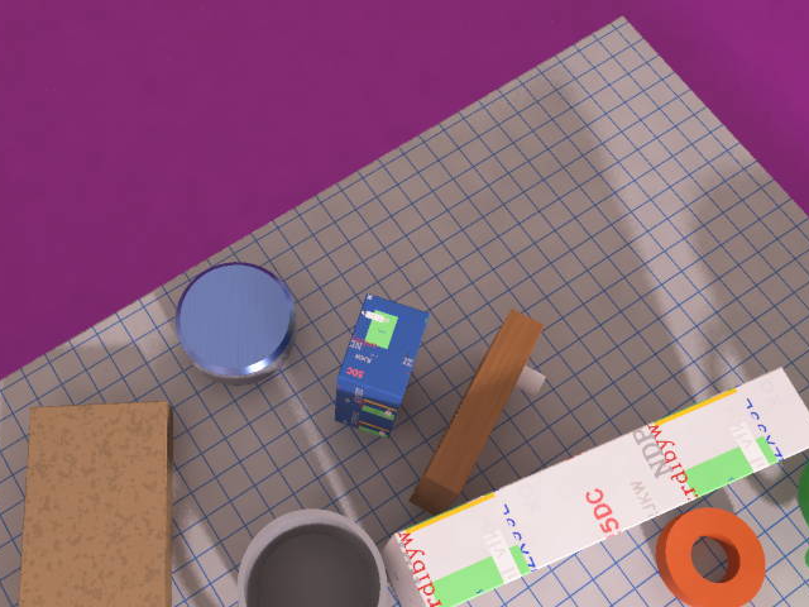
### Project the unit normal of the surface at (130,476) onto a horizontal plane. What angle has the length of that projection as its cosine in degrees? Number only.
90

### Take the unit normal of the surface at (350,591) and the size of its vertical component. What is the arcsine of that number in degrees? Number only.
90

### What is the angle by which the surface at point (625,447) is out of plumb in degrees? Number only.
90

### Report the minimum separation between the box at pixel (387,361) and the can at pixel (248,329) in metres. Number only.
0.05

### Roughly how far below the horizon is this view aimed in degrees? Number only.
69

